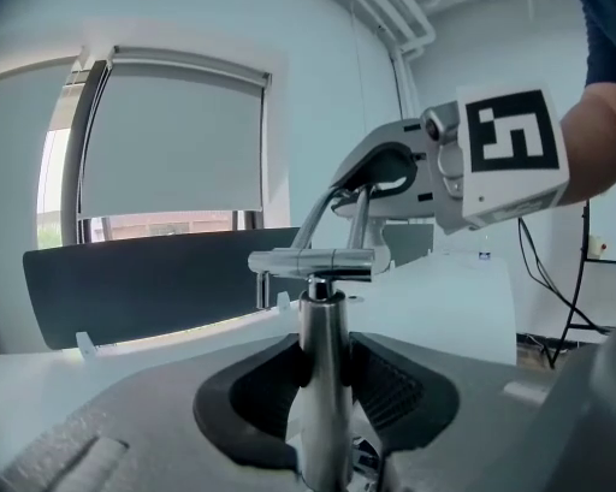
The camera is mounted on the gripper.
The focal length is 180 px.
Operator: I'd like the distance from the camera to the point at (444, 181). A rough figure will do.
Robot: 0.11 meters
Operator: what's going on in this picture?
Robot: a gripper with dark padded jaws holds an upright shiny metal rod with a crossbar on top, while a second gripper with a black and white marker reaches in from the right, in a room with a shaded window.
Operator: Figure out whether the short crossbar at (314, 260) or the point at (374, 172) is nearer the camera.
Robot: the short crossbar at (314, 260)
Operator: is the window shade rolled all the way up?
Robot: no, the shade is pulled down over most of the window.
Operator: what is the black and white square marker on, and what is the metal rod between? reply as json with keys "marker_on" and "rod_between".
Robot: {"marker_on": "the white box-like part of the gripper on the right", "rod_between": "the dark jaws of the nearer gripper"}
